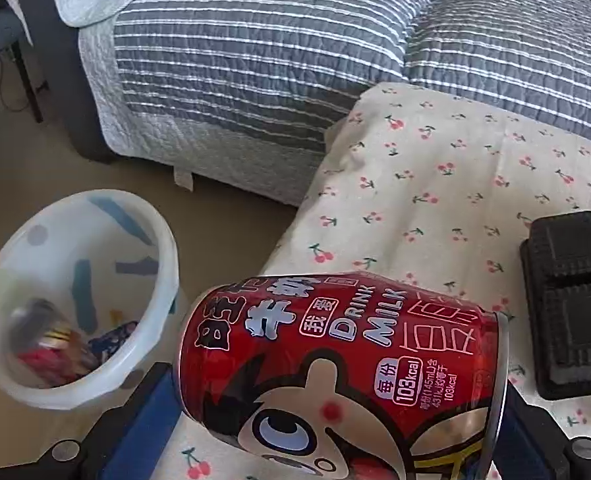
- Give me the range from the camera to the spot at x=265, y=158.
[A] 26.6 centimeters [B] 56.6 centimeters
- B
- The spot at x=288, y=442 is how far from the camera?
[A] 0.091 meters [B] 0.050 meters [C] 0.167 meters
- A
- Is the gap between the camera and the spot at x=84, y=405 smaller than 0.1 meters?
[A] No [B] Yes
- A
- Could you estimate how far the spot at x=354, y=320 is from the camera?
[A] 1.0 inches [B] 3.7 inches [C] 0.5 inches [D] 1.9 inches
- B
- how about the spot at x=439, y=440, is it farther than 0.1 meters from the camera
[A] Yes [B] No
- B
